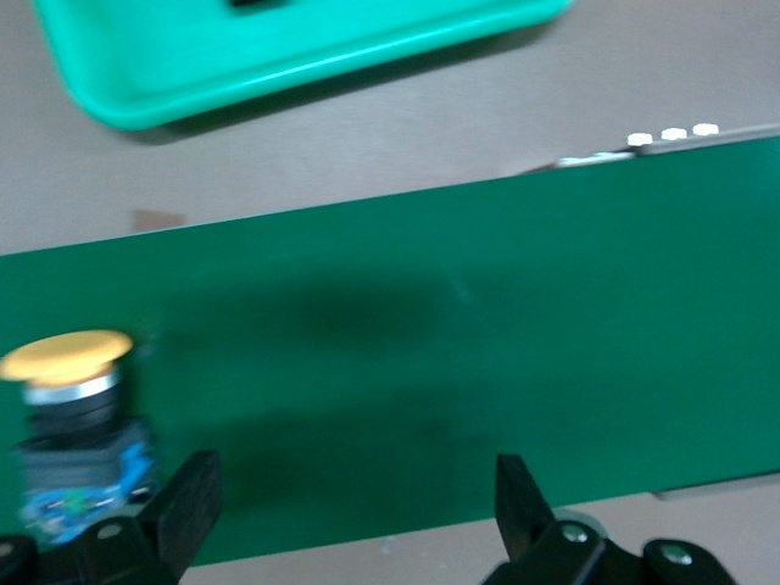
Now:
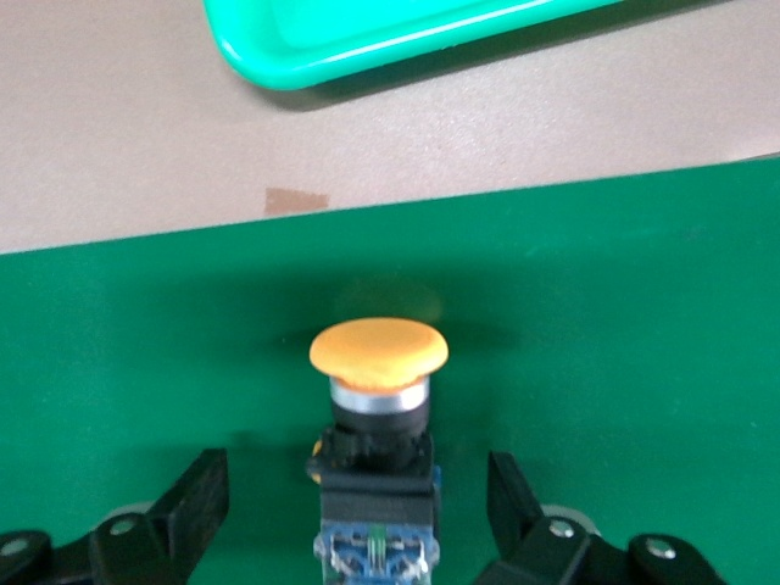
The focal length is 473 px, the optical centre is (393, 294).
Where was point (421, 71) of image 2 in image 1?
[254, 109]
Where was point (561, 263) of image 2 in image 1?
[337, 263]
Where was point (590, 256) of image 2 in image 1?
[359, 256]
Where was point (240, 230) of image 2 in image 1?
[83, 250]
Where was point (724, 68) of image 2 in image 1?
[493, 105]
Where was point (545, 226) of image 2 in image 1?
[322, 235]
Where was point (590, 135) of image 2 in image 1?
[396, 158]
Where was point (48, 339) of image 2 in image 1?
out of view
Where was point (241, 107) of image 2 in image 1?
[102, 142]
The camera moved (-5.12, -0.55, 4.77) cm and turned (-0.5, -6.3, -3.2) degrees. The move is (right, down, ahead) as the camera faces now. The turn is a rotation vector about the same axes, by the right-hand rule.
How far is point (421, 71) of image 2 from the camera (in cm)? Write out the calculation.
In image 1: (254, 109)
Lens distortion: small
Without the rotation = (254, 109) rotated by (0.5, 6.3, 3.2) degrees = (319, 103)
Shift in x = 319 - 421 = -102 px
Pixels from centre = 319 - 393 = -74 px
Depth = (focal length * move right - pixels from centre * move ahead) / shift = (473 * (-5.12) - (-74) * 4.77) / (-102) = (-2421.76 - (-352.98)) / (-102) = -2068.78 / (-102) = 20.3 cm
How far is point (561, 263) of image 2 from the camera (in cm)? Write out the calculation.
In image 1: (337, 263)
Lens distortion: small
Without the rotation = (337, 263) rotated by (0.5, 6.3, 3.2) degrees = (391, 257)
Shift in x = 391 - 561 = -170 px
Pixels from centre = 391 - 393 = -2 px
Depth = (focal length * move right - pixels from centre * move ahead) / shift = (473 * (-5.12) - (-2) * 4.77) / (-170) = (-2421.76 - (-9.54)) / (-170) = -2412.22 / (-170) = 14.2 cm
